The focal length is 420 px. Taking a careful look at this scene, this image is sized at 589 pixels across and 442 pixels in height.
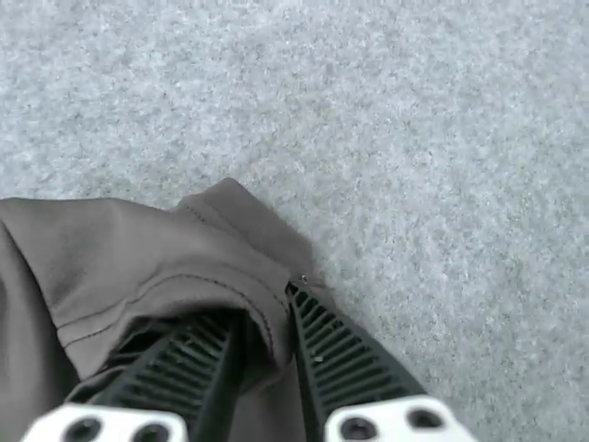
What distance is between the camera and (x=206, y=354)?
3.69 inches

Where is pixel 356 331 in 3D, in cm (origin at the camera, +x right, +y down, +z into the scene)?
(1.7, 2.6, 9.7)

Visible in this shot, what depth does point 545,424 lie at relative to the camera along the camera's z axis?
197mm

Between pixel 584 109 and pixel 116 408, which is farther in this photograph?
pixel 584 109

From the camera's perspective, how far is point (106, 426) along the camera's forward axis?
0.229 feet

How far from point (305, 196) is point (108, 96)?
0.11 metres

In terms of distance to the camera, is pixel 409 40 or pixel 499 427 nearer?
pixel 499 427

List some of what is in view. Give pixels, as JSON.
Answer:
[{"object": "olive shirt", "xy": [139, 267]}]

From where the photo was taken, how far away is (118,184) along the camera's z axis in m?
0.20

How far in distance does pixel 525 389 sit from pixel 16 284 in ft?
0.74

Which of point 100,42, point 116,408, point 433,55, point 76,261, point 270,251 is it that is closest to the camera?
point 116,408

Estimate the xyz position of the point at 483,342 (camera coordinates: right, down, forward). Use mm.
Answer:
(97, 61, 206)

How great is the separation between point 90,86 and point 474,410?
24.3 centimetres

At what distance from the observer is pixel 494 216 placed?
0.767ft

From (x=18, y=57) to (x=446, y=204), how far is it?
236mm

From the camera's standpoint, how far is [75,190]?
0.635 feet

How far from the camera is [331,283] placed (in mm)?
202

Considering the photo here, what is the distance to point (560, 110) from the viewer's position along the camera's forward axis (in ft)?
0.90
